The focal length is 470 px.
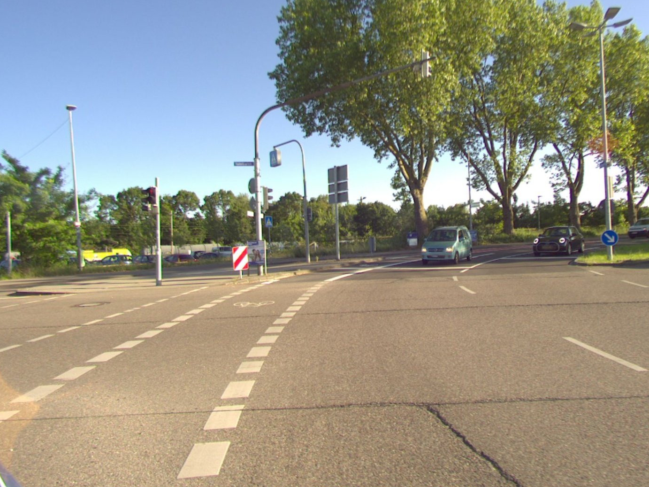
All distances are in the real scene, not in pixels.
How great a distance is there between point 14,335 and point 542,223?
55135 millimetres

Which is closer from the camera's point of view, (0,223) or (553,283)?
(553,283)

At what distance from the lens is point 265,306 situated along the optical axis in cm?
993

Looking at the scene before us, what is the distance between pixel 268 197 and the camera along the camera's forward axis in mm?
17810

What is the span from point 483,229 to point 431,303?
42562 mm

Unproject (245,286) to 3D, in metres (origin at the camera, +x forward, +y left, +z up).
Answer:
(14.83, 2.41, -1.30)

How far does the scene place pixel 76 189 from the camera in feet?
86.9

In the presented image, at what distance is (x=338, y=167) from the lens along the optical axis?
23.6 m

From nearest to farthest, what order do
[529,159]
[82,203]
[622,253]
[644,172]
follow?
[622,253]
[82,203]
[529,159]
[644,172]

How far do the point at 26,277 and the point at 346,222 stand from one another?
29.9 metres

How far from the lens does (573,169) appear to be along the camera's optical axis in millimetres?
44184

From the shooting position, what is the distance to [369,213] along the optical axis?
49.5m

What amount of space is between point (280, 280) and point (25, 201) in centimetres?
1858

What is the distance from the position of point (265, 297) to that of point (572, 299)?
22.5ft

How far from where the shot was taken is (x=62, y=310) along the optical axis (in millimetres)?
11020

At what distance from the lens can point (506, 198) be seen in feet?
134

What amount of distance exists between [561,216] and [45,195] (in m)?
57.7

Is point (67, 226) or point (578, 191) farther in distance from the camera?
point (578, 191)

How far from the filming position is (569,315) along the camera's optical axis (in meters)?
7.32

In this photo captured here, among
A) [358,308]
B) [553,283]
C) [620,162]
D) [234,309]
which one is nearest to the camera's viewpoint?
[358,308]

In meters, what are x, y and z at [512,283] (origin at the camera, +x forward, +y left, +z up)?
(12.38, -5.13, -1.06)

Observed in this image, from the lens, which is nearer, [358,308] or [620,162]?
[358,308]

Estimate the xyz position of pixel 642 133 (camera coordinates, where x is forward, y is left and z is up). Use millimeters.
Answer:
(47584, -34264, 11540)
